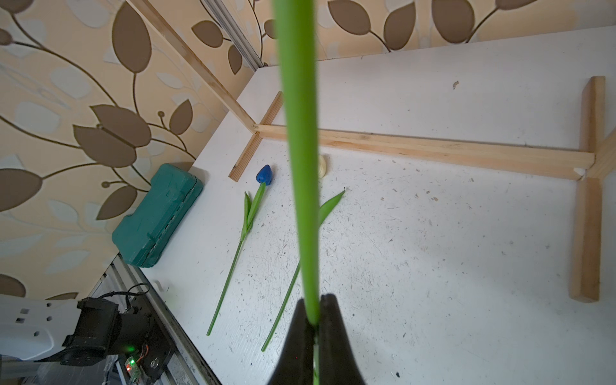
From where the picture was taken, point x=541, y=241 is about 252 mm away.
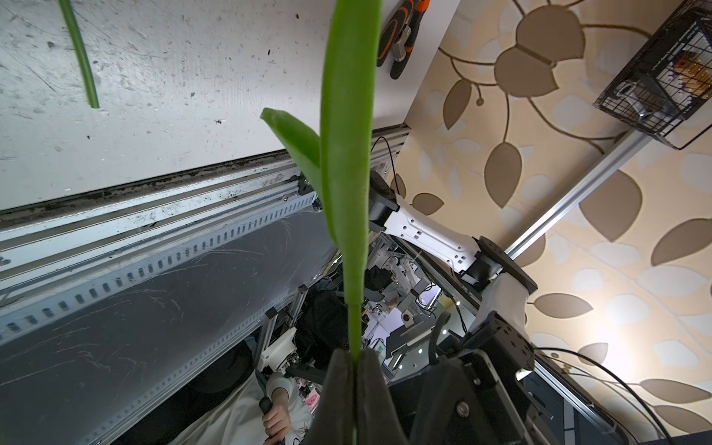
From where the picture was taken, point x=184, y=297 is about 399 mm away.
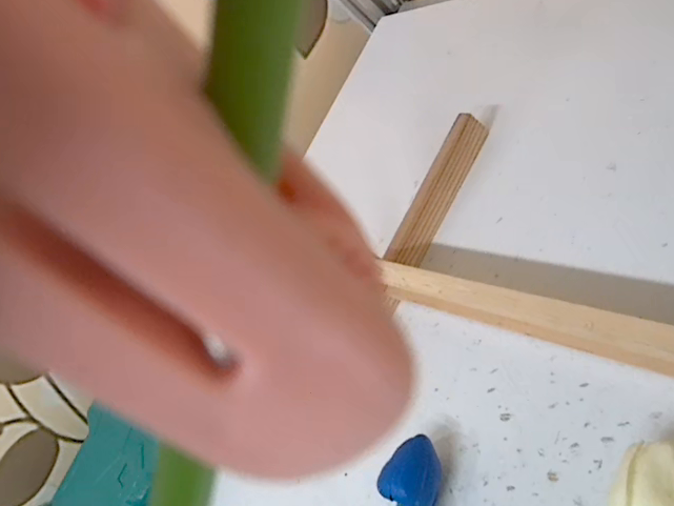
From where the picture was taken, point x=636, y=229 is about 448 mm away.
